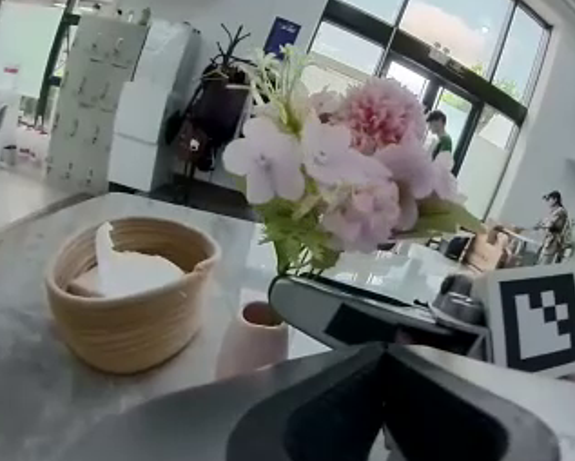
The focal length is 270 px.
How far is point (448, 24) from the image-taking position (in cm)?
275.0

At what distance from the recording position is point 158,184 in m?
3.08

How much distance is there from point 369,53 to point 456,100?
1.45 metres

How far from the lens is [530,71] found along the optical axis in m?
2.82

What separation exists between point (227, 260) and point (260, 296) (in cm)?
11.8

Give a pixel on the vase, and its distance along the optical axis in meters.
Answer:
(249, 334), 0.196 meters

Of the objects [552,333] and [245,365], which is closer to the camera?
[552,333]

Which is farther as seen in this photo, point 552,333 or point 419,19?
point 419,19

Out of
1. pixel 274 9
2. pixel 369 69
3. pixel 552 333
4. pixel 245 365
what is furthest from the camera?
pixel 369 69

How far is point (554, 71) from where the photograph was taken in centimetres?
253.1

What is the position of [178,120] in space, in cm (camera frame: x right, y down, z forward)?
(-118.6, -111.3, 284.7)

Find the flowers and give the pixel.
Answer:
(338, 155)

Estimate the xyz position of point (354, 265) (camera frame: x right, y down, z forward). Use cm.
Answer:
(16.7, 9.3, 69.0)

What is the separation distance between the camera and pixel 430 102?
318.1cm

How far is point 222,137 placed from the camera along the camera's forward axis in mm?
2621

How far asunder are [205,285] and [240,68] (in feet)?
9.67

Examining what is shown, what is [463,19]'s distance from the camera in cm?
269.7

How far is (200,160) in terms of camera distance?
258.9 centimetres

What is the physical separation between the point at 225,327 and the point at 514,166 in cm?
461.0
